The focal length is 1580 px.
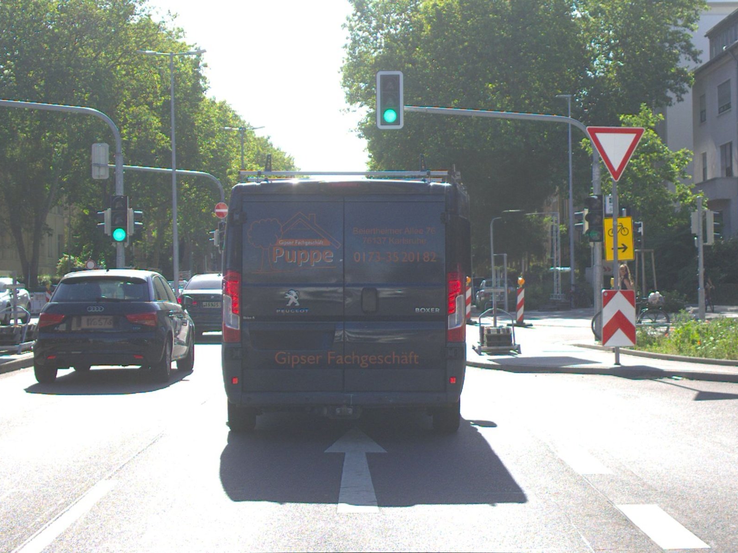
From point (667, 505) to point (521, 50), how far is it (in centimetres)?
6698

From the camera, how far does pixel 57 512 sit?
31.6ft

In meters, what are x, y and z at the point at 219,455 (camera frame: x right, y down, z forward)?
(-1.17, 1.39, 12.36)

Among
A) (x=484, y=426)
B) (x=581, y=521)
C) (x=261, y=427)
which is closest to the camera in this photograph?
(x=581, y=521)

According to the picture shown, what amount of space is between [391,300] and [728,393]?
615 centimetres

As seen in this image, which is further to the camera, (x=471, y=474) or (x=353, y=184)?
(x=353, y=184)

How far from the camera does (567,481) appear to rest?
11.0 metres

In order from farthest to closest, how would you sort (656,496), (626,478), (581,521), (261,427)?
(261,427), (626,478), (656,496), (581,521)

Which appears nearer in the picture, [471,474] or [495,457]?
[471,474]

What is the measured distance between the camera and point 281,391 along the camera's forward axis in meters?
12.6

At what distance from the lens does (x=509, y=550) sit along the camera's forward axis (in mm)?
8432

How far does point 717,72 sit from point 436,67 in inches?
555

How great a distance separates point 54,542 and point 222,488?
211cm

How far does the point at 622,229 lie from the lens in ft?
106

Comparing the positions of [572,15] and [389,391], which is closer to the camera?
[389,391]

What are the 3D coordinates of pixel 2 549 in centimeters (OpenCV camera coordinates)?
(-193, 143, 833)

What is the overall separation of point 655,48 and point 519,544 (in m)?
72.1

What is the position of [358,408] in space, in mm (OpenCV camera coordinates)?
(-85, 1036, 12538)

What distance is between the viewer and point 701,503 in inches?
389

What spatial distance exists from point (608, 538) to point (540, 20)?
230 ft

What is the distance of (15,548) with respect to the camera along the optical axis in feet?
27.4

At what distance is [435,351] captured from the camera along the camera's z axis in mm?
12661

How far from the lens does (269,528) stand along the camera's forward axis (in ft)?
29.7
